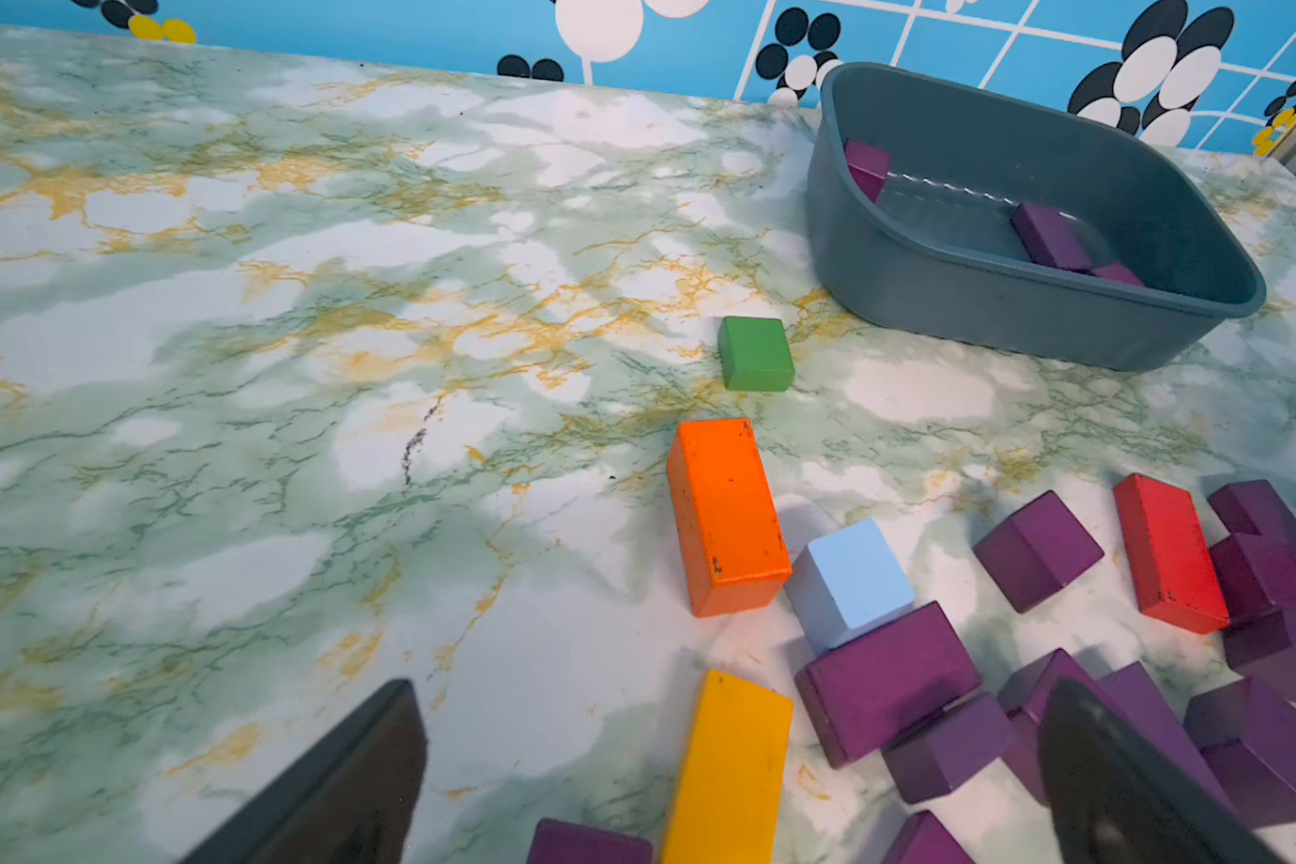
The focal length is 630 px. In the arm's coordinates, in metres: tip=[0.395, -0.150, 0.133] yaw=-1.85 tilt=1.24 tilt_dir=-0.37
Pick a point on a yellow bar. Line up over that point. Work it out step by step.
Yellow bar: at (729, 790)
Going straight down, the gripper lands at: (630, 826)
Gap right in the picture ≈ 0.029 m
Gap up in the picture ≈ 0.011 m
Picture right, in the arm's axes = (cos(yaw), sin(yaw)) = (cos(-1.85), sin(-1.85)) = (-0.276, -0.961)
Picture up, in the arm's axes = (-sin(yaw), cos(yaw)) = (0.961, -0.276)
Move = gap right · picture right + gap up · picture up = 0.029 · (-0.276, -0.961) + 0.011 · (0.961, -0.276) = (0.003, -0.031) m
Goal = tip + move = (0.395, -0.150) + (0.003, -0.031) = (0.398, -0.181) m
Length of the move = √(0.003² + (-0.031)²) = 0.031 m
Lined up to begin with (within 0.02 m)? 0.031 ≥ 0.02, so no
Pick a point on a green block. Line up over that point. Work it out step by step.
Green block: at (754, 344)
Going straight down, the gripper lands at: (630, 826)
Gap right in the picture ≈ 0.042 m
Gap up in the picture ≈ 0.176 m
Picture right, in the arm's axes = (cos(yaw), sin(yaw)) = (cos(-1.85), sin(-1.85)) = (-0.276, -0.961)
Picture up, in the arm's axes = (-sin(yaw), cos(yaw)) = (0.961, -0.276)
Move = gap right · picture right + gap up · picture up = 0.042 · (-0.276, -0.961) + 0.176 · (0.961, -0.276) = (0.158, -0.089) m
Goal = tip + move = (0.395, -0.150) + (0.158, -0.089) = (0.553, -0.239) m
Length of the move = √(0.158² + (-0.089)²) = 0.181 m
Lined up to begin with (within 0.02 m)? 0.181 ≥ 0.02, so no
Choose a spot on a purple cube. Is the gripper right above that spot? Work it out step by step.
Purple cube: at (1036, 550)
Going straight down, the gripper lands at: (630, 826)
Gap right in the picture ≈ 0.149 m
Gap up in the picture ≈ 0.087 m
Picture right, in the arm's axes = (cos(yaw), sin(yaw)) = (cos(-1.85), sin(-1.85)) = (-0.276, -0.961)
Picture up, in the arm's axes = (-sin(yaw), cos(yaw)) = (0.961, -0.276)
Move = gap right · picture right + gap up · picture up = 0.149 · (-0.276, -0.961) + 0.087 · (0.961, -0.276) = (0.042, -0.167) m
Goal = tip + move = (0.395, -0.150) + (0.042, -0.167) = (0.437, -0.317) m
Length of the move = √(0.042² + (-0.167)²) = 0.172 m
Lined up (within 0.02 m)? 0.172 ≥ 0.02, so no
